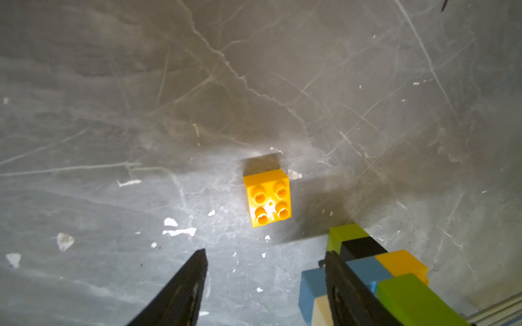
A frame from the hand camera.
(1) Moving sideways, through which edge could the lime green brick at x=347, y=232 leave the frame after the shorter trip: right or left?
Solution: Right.
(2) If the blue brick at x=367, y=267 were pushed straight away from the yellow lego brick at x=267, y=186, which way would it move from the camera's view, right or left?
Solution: Right.
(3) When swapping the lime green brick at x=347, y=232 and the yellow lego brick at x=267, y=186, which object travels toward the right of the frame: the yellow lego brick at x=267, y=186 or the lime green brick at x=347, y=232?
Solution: The yellow lego brick.
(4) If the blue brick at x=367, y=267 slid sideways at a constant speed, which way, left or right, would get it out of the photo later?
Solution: Left.
